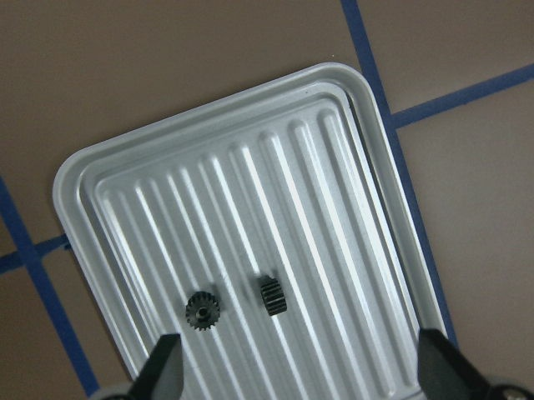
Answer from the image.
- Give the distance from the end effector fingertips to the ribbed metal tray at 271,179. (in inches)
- 4.5 in
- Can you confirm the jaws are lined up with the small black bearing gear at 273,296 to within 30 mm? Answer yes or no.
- Yes
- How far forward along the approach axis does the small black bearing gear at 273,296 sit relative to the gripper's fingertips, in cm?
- 7.8 cm
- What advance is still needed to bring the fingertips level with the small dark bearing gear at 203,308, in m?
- 0.082 m
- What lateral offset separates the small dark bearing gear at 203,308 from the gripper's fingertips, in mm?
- 53 mm to the left
